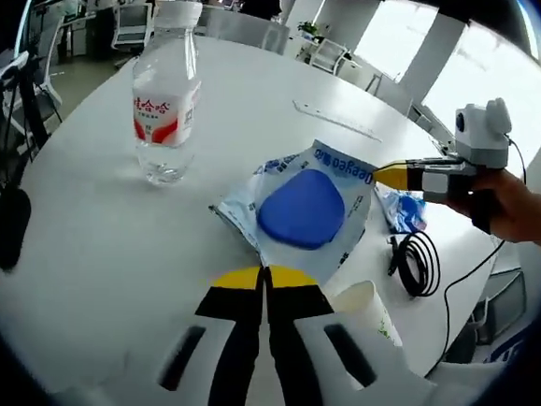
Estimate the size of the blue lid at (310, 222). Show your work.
Real size ~ 7.4 cm
Endpoints: (282, 186), (326, 242)
Size in the image = sqrt((326 - 282)**2 + (242 - 186)**2) = 71 px
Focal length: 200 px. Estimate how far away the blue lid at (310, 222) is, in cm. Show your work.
Distance from the camera = focal length * real size / size in the image = 200 * 7.4 / 71 = 20.8 cm
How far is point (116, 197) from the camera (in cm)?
16.4
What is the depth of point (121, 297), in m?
0.110
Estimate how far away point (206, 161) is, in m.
0.239
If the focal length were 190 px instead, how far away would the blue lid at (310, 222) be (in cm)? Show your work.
Distance from the camera = focal length * real size / size in the image = 190 * 7.4 / 71 = 19.8 cm
